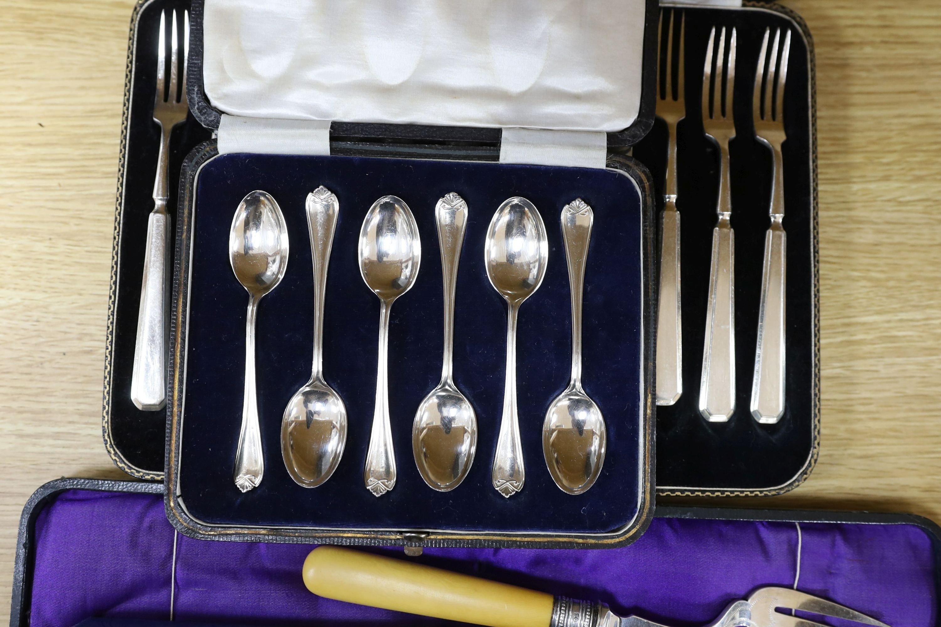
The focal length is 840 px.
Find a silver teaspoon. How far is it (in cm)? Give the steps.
Pixel: (257, 278)
Endpoints: (246, 490), (260, 191)
Apparent size = sqrt((260 - 246)**2 + (490 - 191)**2) = 299 px
Actual size ~ 11.0 cm
Depth = focal length * actual size / apparent size = 840 * 11.0 / 299 = 30.9 cm
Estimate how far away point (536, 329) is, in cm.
31.5
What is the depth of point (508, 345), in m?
0.312
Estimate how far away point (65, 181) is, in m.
0.351
